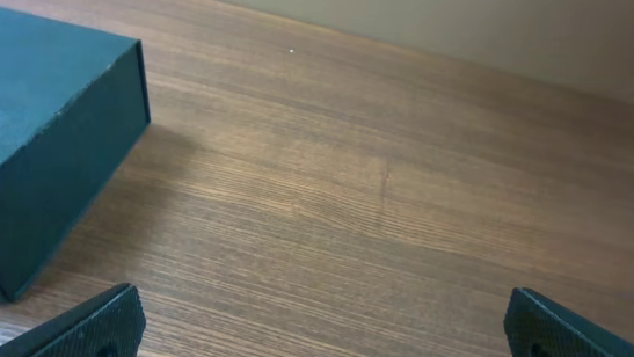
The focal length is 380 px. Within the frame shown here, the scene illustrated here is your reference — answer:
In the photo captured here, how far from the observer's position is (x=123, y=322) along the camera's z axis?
0.088m

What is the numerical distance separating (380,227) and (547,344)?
0.766 feet

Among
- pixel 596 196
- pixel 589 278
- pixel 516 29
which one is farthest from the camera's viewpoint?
pixel 516 29

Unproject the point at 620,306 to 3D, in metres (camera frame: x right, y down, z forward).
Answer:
(0.248, 0.104, 0.301)

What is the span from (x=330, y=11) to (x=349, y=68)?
134 millimetres

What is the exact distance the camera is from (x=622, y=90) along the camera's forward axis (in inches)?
23.45

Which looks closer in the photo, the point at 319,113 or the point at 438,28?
the point at 319,113

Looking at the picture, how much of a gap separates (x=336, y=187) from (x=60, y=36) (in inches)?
9.49

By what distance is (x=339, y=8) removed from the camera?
1.847 ft

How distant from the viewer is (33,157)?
0.208 metres

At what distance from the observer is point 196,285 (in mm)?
248

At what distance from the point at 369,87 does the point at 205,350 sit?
354 millimetres

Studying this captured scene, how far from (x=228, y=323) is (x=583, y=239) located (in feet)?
1.081

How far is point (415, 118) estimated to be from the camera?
441 mm

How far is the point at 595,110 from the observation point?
1.830ft

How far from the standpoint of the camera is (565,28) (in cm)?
54.1

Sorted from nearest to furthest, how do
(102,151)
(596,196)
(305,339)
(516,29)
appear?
(305,339) < (102,151) < (596,196) < (516,29)

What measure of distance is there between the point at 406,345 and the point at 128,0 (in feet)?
1.779

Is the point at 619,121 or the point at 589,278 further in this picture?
the point at 619,121

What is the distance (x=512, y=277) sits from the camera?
0.987 ft

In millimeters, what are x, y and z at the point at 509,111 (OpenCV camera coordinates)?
(262, -90, 500)

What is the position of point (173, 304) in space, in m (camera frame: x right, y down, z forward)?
(-0.089, 0.078, 0.237)

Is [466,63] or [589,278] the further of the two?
[466,63]
